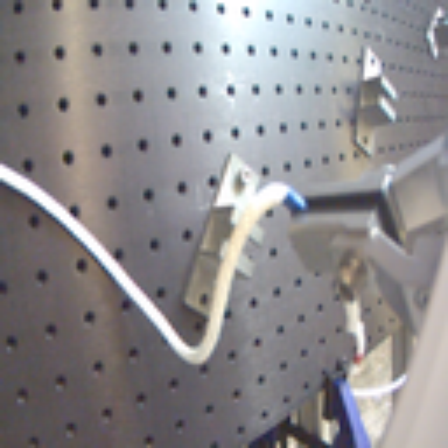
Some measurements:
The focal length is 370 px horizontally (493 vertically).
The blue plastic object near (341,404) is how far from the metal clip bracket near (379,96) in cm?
About 23.6 cm
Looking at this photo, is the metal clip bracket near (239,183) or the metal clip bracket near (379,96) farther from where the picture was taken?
The metal clip bracket near (379,96)
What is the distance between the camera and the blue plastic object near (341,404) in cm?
About 31.9 cm
